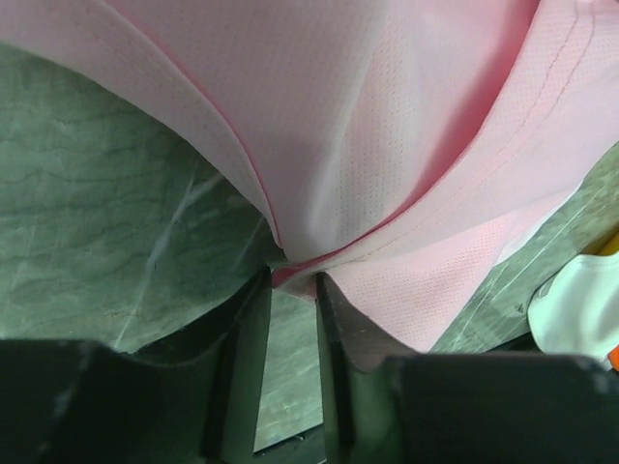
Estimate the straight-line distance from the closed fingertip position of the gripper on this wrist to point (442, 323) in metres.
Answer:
0.072

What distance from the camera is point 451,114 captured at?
0.111 meters

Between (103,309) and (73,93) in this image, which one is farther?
(103,309)

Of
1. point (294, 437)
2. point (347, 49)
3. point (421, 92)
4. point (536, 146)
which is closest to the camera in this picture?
point (347, 49)

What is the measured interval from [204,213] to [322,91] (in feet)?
0.188

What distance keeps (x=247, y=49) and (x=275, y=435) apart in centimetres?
26.3

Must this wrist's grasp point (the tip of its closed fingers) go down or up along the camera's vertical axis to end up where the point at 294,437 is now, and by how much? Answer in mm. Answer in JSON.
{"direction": "down", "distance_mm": 138}

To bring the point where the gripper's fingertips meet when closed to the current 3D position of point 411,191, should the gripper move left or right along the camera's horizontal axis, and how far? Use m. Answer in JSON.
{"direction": "right", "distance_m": 0.038}

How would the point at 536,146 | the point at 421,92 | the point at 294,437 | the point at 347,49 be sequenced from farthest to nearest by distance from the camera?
the point at 294,437
the point at 536,146
the point at 421,92
the point at 347,49

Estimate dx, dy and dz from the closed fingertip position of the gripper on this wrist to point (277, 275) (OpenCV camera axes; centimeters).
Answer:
(-0.6, -0.1, 0.1)

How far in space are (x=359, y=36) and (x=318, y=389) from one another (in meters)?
0.227

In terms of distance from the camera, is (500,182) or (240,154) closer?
(240,154)

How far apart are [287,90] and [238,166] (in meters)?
0.024

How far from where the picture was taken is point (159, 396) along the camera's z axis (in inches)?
1.94

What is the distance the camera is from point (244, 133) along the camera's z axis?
0.086 meters

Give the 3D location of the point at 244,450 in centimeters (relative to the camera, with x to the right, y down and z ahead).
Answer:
(-1.7, 5.7, 9.9)

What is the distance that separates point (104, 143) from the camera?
0.092 meters

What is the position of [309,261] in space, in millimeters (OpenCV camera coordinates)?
(0, 9, 133)

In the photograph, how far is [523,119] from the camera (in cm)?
11.4

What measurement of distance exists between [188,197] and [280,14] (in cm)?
6.1

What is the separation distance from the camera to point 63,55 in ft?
0.223

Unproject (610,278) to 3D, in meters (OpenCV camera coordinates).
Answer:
(0.276, 0.041, 0.341)

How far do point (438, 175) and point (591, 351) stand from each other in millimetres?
369

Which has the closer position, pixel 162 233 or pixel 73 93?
pixel 73 93

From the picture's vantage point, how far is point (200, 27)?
68 millimetres

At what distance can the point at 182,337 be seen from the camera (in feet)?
0.270

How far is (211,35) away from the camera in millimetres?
69
